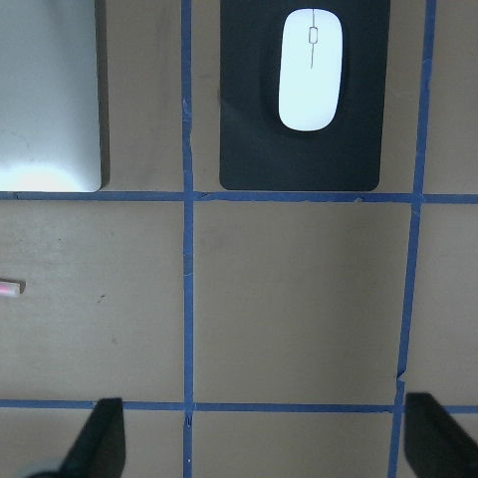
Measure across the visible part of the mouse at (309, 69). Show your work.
Physical span ≈ 5.8 cm
Edge pixels: (281, 68), (341, 72)
Span in the image = sqrt((341 - 281)^2 + (72 - 68)^2) = 60 px
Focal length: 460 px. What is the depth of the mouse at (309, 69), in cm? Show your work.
Depth = focal length * physical span / span in the image = 460 * 5.8 / 60 = 44.5 cm
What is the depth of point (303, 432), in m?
0.533
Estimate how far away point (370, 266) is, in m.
0.497
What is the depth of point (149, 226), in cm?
49.1
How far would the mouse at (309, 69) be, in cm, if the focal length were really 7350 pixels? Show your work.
Depth = focal length * physical span / span in the image = 7350 * 5.8 / 60 = 710.5 cm
